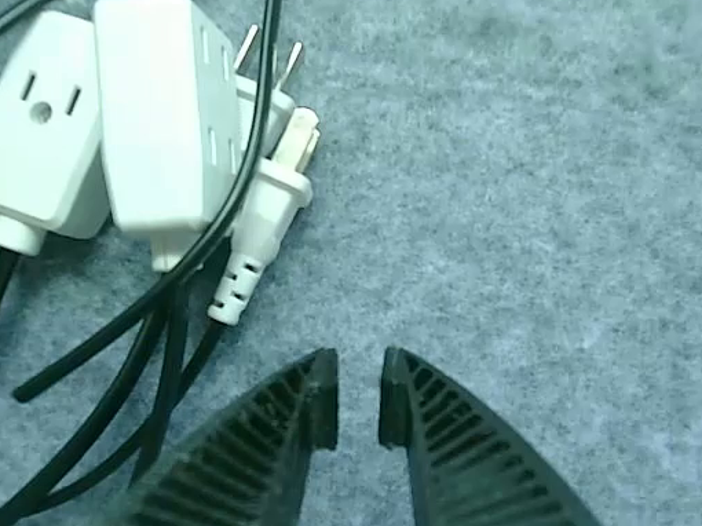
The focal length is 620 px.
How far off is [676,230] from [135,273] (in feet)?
0.47

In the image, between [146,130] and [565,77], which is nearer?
[146,130]

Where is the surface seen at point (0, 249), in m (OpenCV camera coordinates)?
(-0.084, -0.003, 0.155)

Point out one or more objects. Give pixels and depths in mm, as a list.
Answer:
- cream plug (269, 207): 151 mm
- three-hole socket (35, 131): 150 mm
- flat socket block (157, 117): 135 mm

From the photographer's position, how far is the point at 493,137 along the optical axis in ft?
0.54

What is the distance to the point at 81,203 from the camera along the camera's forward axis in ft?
0.50

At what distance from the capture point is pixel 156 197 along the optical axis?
5.23 inches

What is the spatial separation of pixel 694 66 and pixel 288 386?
0.462 ft

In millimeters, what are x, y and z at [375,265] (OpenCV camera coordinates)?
(6, 1, 161)

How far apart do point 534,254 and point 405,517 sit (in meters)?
0.07

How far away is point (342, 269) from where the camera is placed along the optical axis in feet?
0.53

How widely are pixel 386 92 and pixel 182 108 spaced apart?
58mm

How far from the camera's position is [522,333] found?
15.7cm

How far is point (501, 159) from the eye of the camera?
164 millimetres

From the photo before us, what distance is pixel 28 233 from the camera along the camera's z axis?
0.15m

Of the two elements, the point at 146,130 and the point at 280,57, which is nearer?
the point at 146,130

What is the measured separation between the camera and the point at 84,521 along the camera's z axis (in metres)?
0.16
